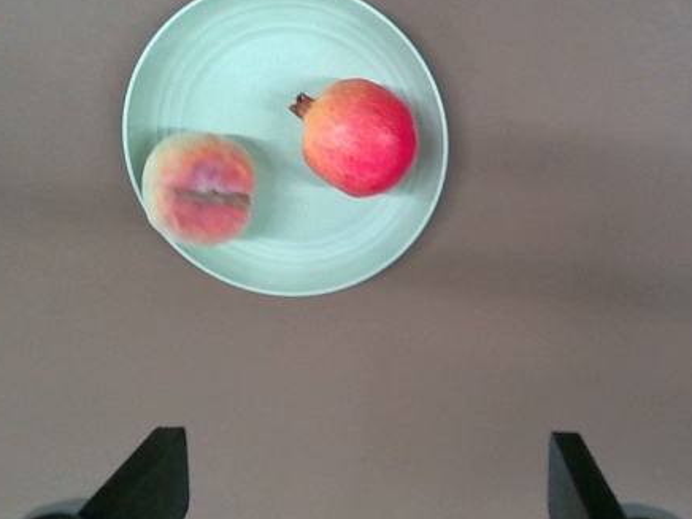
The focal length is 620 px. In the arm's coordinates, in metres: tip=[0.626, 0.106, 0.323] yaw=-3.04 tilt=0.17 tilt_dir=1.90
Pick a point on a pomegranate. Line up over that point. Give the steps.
Pomegranate: pixel (359, 138)
Spot straight below the gripper: (380, 181)
Error right in the image ≈ -0.012 m
Error up in the image ≈ 0.044 m
Image right, in the arm's axes = (cos(yaw), sin(yaw)) = (cos(-3.04), sin(-3.04)) = (-0.995, -0.101)
Image up, in the arm's axes = (-sin(yaw), cos(yaw)) = (0.101, -0.995)
Move = error right * image right + error up * image up = -0.012 * (-0.995, -0.101) + 0.044 * (0.101, -0.995) = (0.016, -0.043) m
New position = tip + move = (0.626, 0.106) + (0.016, -0.043) = (0.642, 0.063) m
Length of the move = sqrt(0.016^2 + (-0.043)^2) = 0.046 m
Lined up before the move (within 0.02 m)? 0.046 >= 0.02, so no
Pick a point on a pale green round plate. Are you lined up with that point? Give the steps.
Pale green round plate: pixel (254, 43)
Spot straight below the gripper: (380, 181)
Error right in the image ≈ -0.086 m
Error up in the image ≈ 0.103 m
Image right, in the arm's axes = (cos(yaw), sin(yaw)) = (cos(-3.04), sin(-3.04)) = (-0.995, -0.101)
Image up, in the arm's axes = (-sin(yaw), cos(yaw)) = (0.101, -0.995)
Move = error right * image right + error up * image up = -0.086 * (-0.995, -0.101) + 0.103 * (0.101, -0.995) = (0.096, -0.094) m
New position = tip + move = (0.626, 0.106) + (0.096, -0.094) = (0.722, 0.012) m
Length of the move = sqrt(0.096^2 + (-0.094)^2) = 0.134 m
Lined up (within 0.02 m)? 0.134 >= 0.02, so no
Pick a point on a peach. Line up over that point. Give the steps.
Peach: pixel (197, 173)
Spot straight below the gripper: (380, 181)
Error right in the image ≈ -0.117 m
Error up in the image ≈ 0.023 m
Image right, in the arm's axes = (cos(yaw), sin(yaw)) = (cos(-3.04), sin(-3.04)) = (-0.995, -0.101)
Image up, in the arm's axes = (-sin(yaw), cos(yaw)) = (0.101, -0.995)
Move = error right * image right + error up * image up = -0.117 * (-0.995, -0.101) + 0.023 * (0.101, -0.995) = (0.119, -0.011) m
New position = tip + move = (0.626, 0.106) + (0.119, -0.011) = (0.745, 0.095) m
Length of the move = sqrt(0.119^2 + (-0.011)^2) = 0.120 m
Lined up before the move (within 0.02 m)? 0.120 >= 0.02, so no
